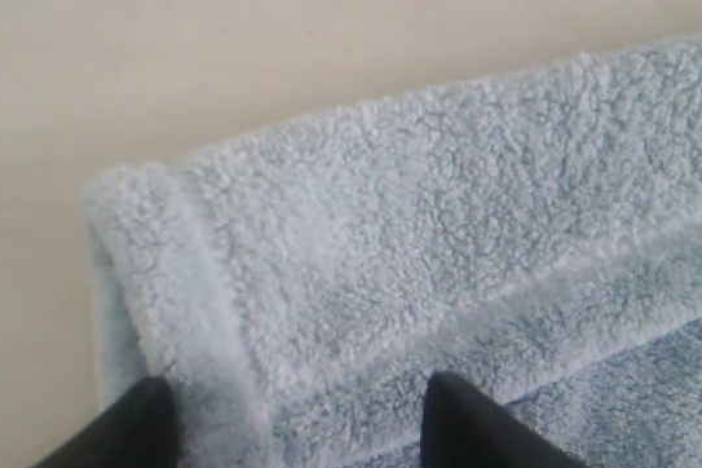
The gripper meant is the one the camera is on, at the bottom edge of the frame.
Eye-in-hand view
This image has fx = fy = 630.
left or right to line up w/ the towel at (506, 232)?
[1] right
[2] left
[1] right
vertical gripper-frame offset to the towel at (506, 232)?
[1] 1.2 inches down
[2] 1.2 inches up
[2] 1.2 inches up
Tell me how far into the scene the towel at (506, 232) sits, measured from the camera.
[1] 2.8 inches
[2] 5.8 inches
[2] 5.8 inches
